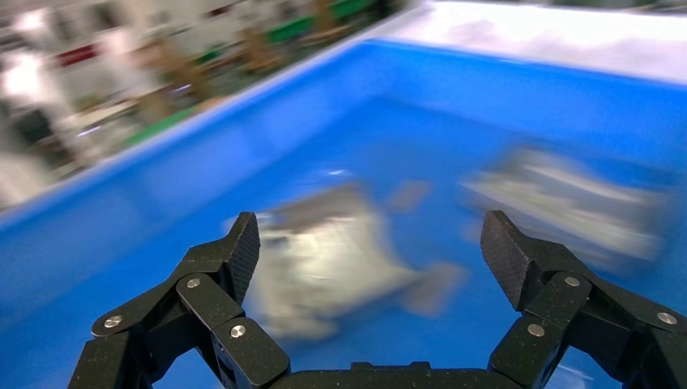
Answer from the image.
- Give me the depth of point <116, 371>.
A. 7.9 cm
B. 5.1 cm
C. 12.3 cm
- A.
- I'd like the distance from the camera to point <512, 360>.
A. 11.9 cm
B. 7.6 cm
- B.
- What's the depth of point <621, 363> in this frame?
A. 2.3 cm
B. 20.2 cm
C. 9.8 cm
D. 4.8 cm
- C.
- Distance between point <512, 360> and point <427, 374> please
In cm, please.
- 2.0 cm.
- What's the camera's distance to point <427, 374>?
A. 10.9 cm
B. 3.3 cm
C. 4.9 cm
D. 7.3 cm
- D.
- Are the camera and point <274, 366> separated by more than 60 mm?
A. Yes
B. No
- A.
